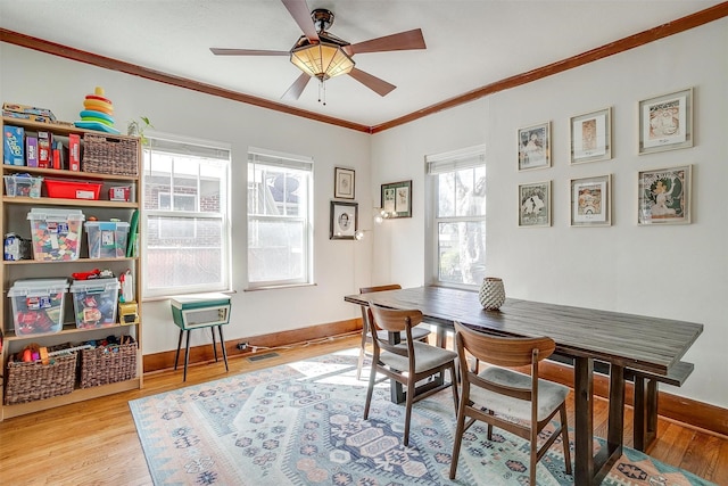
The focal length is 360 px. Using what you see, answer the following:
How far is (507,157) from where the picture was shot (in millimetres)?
3393

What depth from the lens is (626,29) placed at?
252 centimetres

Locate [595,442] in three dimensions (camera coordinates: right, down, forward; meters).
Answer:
(1.40, 1.21, 2.19)

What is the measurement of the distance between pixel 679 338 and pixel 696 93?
1749 mm

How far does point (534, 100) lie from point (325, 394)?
10.0ft

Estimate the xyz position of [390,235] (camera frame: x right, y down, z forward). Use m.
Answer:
(0.34, -0.10, 4.62)

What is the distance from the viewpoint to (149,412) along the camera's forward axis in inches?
99.0

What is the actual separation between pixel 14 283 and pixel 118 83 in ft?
5.79

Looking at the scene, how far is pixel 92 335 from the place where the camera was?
9.75 ft

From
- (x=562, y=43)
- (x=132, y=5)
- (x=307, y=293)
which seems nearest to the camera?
(x=132, y=5)

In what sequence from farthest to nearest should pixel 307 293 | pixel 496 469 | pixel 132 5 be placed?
pixel 307 293
pixel 132 5
pixel 496 469

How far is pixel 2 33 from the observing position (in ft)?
8.48

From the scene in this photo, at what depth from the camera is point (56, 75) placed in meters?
2.82

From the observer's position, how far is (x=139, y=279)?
9.67ft

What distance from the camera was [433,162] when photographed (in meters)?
4.14

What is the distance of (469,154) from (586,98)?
1135 mm

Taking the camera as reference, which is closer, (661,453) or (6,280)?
(661,453)

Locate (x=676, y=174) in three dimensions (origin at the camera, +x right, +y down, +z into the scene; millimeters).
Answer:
(2116, -463, 2449)

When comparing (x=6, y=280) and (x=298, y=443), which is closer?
(x=298, y=443)

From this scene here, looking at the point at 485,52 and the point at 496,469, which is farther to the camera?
the point at 485,52

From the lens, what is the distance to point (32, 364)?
248 cm

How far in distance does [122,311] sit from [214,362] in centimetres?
103

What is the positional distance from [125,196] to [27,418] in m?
1.67
